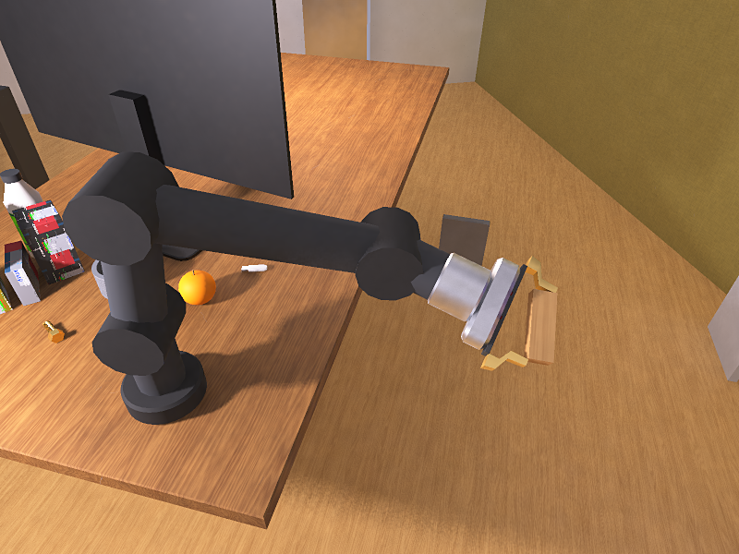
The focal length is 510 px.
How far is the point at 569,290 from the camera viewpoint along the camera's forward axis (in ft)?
7.61

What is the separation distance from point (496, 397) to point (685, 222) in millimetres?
1436

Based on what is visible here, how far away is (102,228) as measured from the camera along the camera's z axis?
489mm

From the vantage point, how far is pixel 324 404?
1.82 metres

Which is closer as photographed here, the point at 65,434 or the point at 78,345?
the point at 65,434

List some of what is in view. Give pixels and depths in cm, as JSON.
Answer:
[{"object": "block", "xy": [540, 327], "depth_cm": 61.1}, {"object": "monitor", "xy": [159, 83], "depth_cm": 82.9}, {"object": "bolt", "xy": [54, 332], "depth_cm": 78.6}, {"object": "box", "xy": [21, 272], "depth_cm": 82.5}]

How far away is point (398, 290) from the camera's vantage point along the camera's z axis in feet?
2.06

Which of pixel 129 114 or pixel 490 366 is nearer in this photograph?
pixel 490 366

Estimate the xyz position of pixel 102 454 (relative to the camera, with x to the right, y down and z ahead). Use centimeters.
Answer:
(-34.2, 22.7, 64.8)

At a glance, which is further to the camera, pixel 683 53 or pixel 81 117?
pixel 683 53

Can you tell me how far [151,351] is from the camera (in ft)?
1.97

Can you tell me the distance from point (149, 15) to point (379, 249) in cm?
52.5

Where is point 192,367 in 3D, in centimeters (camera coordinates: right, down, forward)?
(-25.0, 12.7, 71.6)

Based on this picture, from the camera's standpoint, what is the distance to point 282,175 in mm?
831

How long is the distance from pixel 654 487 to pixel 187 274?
5.123 feet

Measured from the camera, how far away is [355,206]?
3.674 ft

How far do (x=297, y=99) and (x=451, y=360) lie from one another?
3.649ft

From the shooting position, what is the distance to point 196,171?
913mm
